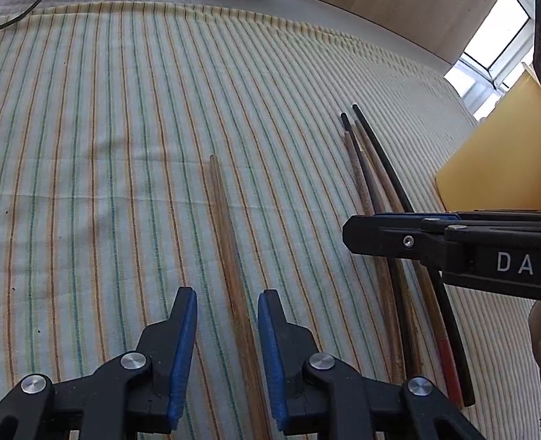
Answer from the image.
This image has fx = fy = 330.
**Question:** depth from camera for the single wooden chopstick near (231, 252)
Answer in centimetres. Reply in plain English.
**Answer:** Measured from the camera, the single wooden chopstick near (231, 252) is 14.6 cm away.

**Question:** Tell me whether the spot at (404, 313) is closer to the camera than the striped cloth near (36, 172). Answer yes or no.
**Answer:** No.

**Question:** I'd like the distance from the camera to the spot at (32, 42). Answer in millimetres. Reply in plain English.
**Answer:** The spot at (32, 42) has a depth from the camera of 158 mm.

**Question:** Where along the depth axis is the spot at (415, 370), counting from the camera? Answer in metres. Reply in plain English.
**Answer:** Relative to the camera, the spot at (415, 370) sits at a depth of 0.154 m.

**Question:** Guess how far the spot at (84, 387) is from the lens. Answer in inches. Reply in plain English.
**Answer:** From the lens, the spot at (84, 387) is about 2.5 in away.

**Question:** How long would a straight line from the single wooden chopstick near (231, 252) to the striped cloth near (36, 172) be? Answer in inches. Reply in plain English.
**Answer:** The straight-line distance between the single wooden chopstick near (231, 252) and the striped cloth near (36, 172) is 3.9 in.

